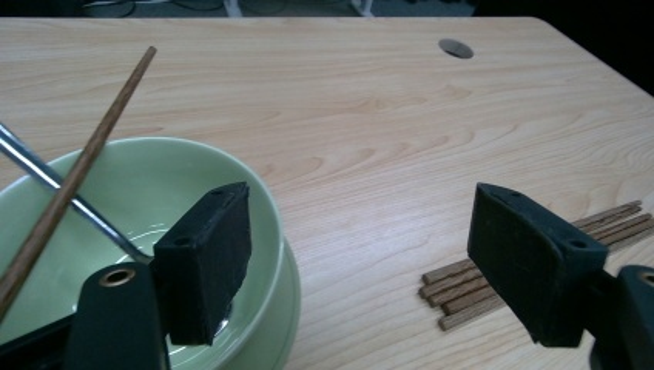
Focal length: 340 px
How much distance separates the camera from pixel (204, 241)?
The depth is 7.1 cm.
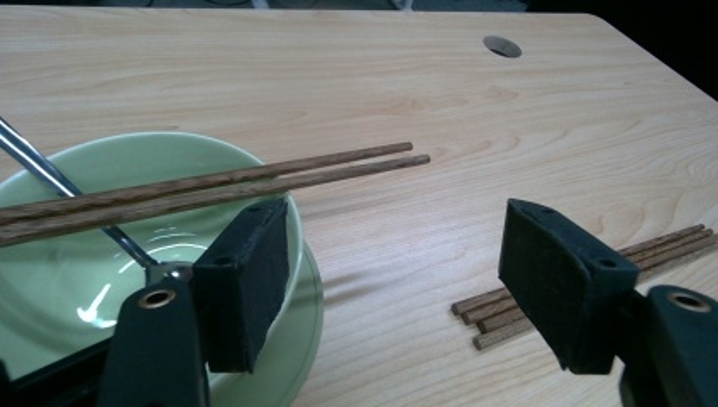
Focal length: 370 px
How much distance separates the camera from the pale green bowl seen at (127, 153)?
The depth is 16.8 cm.
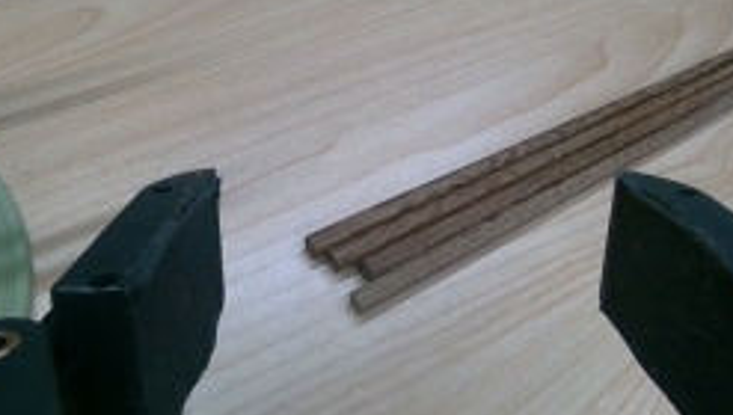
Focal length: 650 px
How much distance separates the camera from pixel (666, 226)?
The depth is 8.4 cm.
